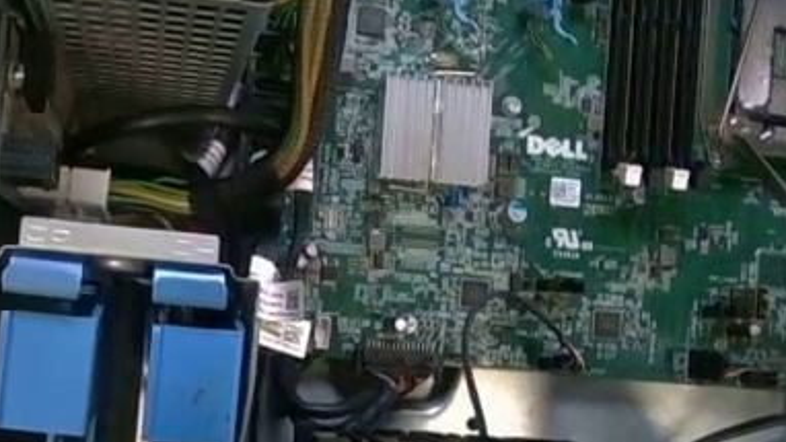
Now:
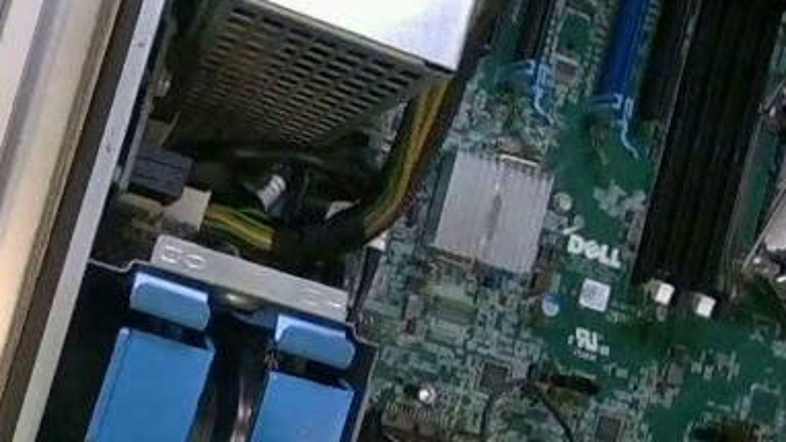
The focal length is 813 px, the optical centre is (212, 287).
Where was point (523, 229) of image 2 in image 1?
[472, 140]
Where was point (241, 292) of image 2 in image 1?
[116, 256]
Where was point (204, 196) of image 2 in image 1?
[104, 174]
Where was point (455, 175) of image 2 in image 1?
[390, 102]
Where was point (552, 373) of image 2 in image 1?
[535, 279]
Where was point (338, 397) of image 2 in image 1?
[227, 338]
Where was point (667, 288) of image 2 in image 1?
[635, 170]
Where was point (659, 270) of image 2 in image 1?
[626, 152]
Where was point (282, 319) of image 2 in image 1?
[157, 273]
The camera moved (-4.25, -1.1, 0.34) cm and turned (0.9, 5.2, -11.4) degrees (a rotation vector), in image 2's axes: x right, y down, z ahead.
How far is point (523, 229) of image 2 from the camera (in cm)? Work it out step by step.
In image 1: (472, 140)
Lens distortion: small
Without the rotation = (472, 140) rotated by (-0.9, -5.2, 11.4) degrees = (414, 202)
Disparity in x = 414 − 523 = -109 px
Pixels from centre = 414 − 212 = 202 px
Depth = (focal length × move right − pixels from centre × move ahead) ÷ disparity = (813 × (-4.25) − 202 × 0.34) ÷ (-109) = (-3455.25 − 68.68) ÷ (-109) = -3523.93 ÷ (-109) = 32.3 cm
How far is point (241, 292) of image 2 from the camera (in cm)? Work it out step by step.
In image 1: (116, 256)
Lens distortion: small
Without the rotation = (116, 256) rotated by (-0.9, -5.2, 11.4) degrees = (48, 242)
Disparity in x = 48 − 241 = -193 px
Pixels from centre = 48 − 212 = -164 px
Depth = (focal length × move right − pixels from centre × move ahead) ÷ disparity = (813 × (-4.25) − (-164) × 0.34) ÷ (-193) = (-3455.25 − (-55.76)) ÷ (-193) = -3399.49 ÷ (-193) = 17.6 cm
